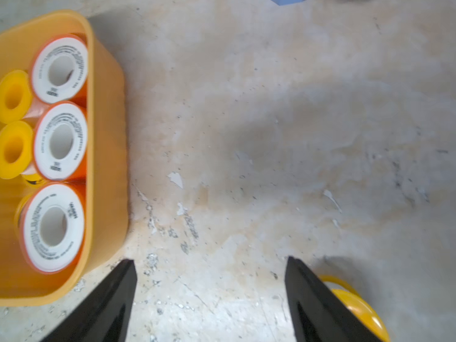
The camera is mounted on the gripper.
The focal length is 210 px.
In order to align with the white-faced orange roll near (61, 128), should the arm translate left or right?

From the hand's current position, the white-faced orange roll near (61, 128) is to the left.

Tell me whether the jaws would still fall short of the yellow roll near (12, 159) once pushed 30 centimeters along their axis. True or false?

false

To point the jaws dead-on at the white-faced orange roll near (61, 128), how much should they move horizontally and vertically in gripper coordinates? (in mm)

The in-plane displacement from the gripper axis to the white-faced orange roll near (61, 128) amounts to 135 millimeters left and 21 millimeters up.

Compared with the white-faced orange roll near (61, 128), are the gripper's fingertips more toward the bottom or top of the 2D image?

The gripper's fingertips are nearer the bottom of the 2D image than the white-faced orange roll near (61, 128).

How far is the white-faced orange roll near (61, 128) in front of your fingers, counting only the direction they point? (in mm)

The approach depth from the fingertips to the white-faced orange roll near (61, 128) is about 121 millimeters.

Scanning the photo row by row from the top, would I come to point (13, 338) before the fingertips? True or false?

False.

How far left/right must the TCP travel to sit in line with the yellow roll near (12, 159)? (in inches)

The left/right gap between the gripper fingers and the yellow roll near (12, 159) measures 8.0 inches left.

